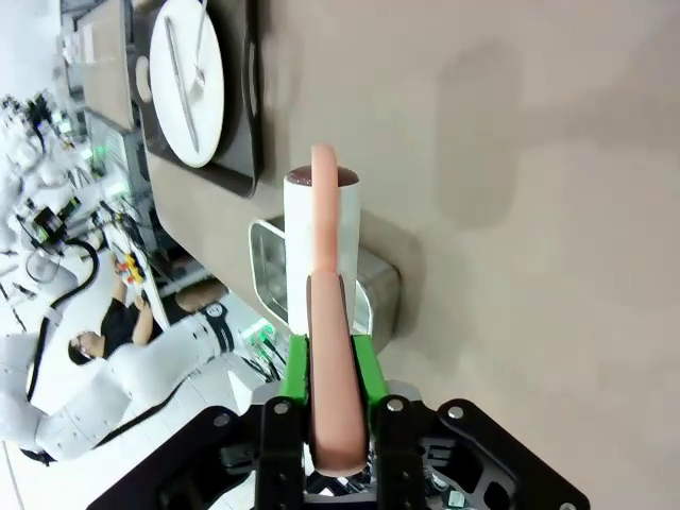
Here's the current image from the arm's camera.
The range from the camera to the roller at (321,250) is 19.1 centimetres.
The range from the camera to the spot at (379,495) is 7.8 centimetres.
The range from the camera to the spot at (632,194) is 18.7 centimetres.
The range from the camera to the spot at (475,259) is 29.6 centimetres.
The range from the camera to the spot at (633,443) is 23.2 centimetres.
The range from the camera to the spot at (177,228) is 77.6 centimetres.
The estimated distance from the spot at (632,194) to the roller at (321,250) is 19.4 centimetres.
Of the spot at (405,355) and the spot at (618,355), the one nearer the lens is the spot at (618,355).
